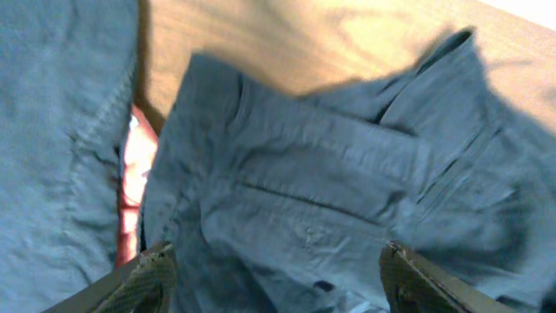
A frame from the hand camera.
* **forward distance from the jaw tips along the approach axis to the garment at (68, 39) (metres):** 0.160
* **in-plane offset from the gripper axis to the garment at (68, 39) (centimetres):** left: 16.2 / up: 5.9
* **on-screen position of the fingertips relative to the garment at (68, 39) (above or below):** below
